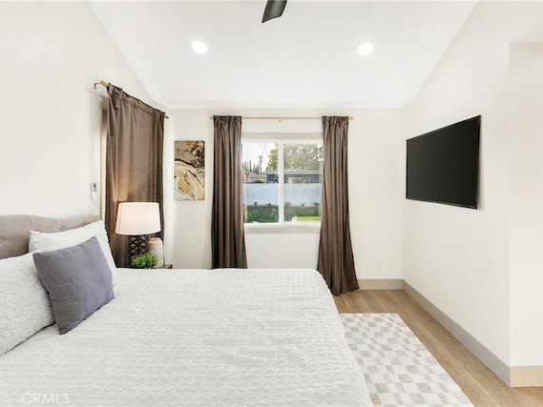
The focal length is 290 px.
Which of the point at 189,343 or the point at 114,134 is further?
the point at 114,134

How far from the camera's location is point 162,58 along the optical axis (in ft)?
9.71

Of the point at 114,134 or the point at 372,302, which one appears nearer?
the point at 114,134

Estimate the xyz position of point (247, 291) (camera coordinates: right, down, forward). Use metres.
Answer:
(-0.15, 0.56, 1.89)

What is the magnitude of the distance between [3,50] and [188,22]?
1.39 metres

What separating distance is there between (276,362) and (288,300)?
0.64m

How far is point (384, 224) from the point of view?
3825 mm

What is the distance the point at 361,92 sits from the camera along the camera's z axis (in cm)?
349

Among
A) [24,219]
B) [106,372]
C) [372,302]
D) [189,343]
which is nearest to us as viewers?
[106,372]

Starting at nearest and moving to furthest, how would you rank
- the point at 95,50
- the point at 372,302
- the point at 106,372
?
the point at 106,372
the point at 95,50
the point at 372,302

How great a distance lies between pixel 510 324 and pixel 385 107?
272 cm

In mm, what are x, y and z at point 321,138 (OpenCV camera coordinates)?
(647, -844, 3813)

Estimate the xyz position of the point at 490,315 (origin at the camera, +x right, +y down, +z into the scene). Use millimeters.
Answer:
(1646, 840, 2195)

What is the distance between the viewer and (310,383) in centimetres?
98

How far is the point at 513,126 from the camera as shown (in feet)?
6.49

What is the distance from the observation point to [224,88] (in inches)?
134

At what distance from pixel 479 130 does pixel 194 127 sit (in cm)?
306

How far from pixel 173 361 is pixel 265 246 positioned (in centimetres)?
278

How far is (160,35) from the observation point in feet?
8.83

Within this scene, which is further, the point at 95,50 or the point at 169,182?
the point at 169,182

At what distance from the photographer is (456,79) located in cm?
263

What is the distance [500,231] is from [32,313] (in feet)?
9.23

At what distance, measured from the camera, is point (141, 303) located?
5.51ft
